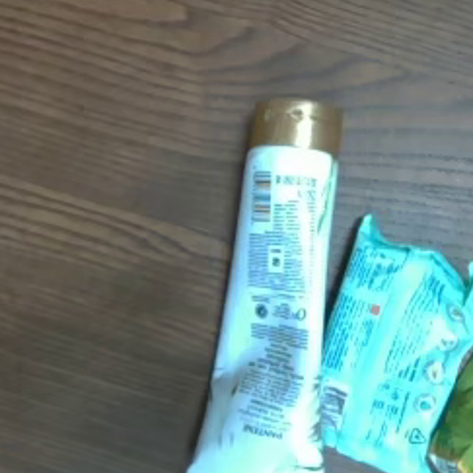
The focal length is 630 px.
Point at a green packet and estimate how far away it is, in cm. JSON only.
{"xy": [401, 327], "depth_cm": 34.3}
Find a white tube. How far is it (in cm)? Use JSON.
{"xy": [259, 444], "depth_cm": 33.1}
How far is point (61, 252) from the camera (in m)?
0.365
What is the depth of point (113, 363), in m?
0.365
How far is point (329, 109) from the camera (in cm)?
32.8
